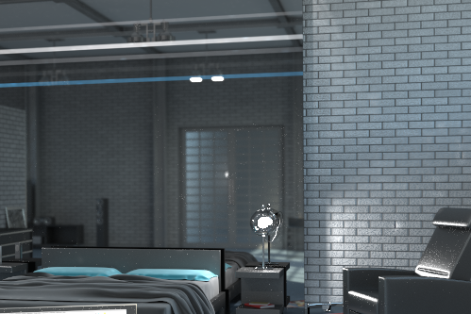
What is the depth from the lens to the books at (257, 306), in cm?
775.2
